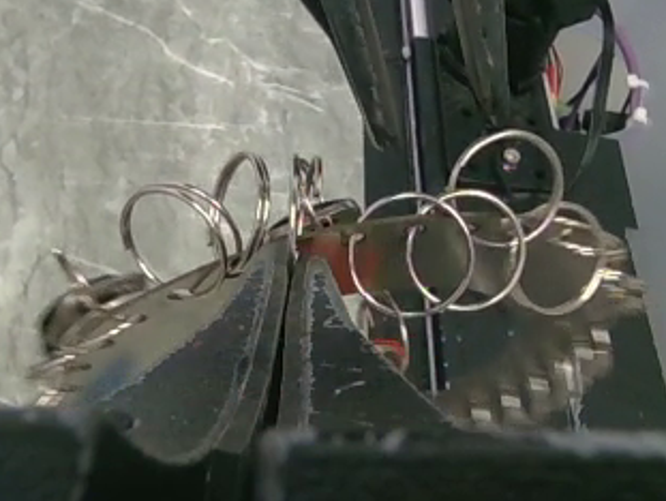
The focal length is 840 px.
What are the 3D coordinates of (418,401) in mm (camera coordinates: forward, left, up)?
(85, -9, -15)

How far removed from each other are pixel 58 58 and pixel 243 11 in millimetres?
118

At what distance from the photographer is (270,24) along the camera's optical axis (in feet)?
1.686

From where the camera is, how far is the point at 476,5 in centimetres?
14.6

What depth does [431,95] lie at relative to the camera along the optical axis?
19.73 inches

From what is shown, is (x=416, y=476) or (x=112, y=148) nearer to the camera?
(x=416, y=476)

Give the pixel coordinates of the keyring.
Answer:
(470, 249)

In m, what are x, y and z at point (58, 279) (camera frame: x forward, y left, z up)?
(0.398, 0.129, -0.013)

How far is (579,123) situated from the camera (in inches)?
20.45

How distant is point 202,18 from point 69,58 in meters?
0.086

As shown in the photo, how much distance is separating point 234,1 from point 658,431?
0.345 metres

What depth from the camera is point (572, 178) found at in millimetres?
483

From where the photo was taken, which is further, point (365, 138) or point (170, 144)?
point (365, 138)

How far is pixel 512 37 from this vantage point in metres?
0.462

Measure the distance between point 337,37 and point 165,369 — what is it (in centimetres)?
7.8

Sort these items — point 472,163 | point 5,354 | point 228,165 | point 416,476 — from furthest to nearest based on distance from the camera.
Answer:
point 472,163, point 228,165, point 5,354, point 416,476

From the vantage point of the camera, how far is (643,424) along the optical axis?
0.413 meters

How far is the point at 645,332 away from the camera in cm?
44.2
